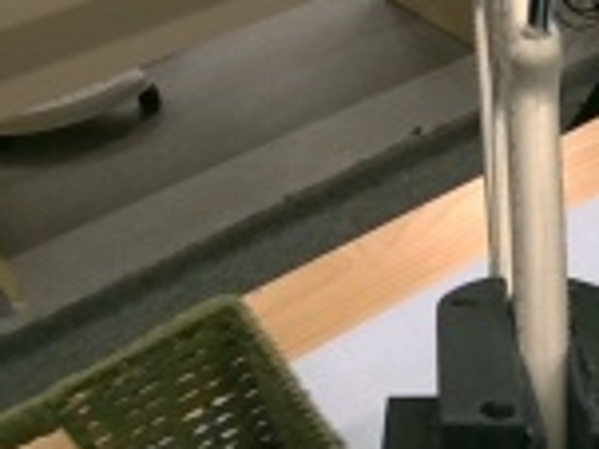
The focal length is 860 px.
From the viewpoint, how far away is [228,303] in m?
0.397

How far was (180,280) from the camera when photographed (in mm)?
1592

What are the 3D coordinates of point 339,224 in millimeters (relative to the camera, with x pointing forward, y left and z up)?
(1623, -79, -2)

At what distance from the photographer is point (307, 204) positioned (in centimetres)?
169.2

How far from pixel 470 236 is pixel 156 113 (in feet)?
5.048

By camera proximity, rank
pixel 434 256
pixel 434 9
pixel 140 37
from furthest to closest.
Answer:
pixel 434 9 > pixel 140 37 > pixel 434 256

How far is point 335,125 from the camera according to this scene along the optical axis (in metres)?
1.887

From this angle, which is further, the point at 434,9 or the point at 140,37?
the point at 434,9

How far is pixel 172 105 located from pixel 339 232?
2.157 ft

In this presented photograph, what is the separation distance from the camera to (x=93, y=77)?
1.531 m

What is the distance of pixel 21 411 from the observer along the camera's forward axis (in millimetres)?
376

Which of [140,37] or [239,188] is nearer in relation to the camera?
[140,37]

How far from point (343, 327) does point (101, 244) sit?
122.2 centimetres

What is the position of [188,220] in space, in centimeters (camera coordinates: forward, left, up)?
(172.7, 20.6, 0.4)

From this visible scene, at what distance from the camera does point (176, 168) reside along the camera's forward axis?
73.78 inches

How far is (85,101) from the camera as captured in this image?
1940 millimetres

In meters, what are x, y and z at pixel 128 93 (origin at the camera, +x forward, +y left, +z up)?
(1.988, 0.358, 0.279)

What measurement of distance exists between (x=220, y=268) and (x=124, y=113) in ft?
2.104

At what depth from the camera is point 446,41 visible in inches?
81.93

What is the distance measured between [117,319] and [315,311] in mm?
1019

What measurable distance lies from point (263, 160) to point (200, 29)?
34.8 cm

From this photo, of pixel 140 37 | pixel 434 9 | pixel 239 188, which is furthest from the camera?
pixel 434 9
